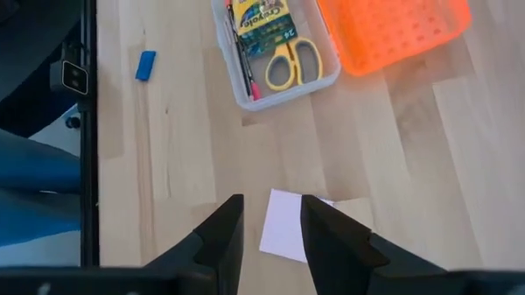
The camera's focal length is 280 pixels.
From the camera's view, which side of the scissors should you push, left or right, to slide it away from the tiny blue block located at 147,56? Answer: Left.
If this photo were printed on thin paper and held up to a light, would the scissors look to the right or left of the tiny blue block located at 147,56 when seen from the back? Answer: Left.
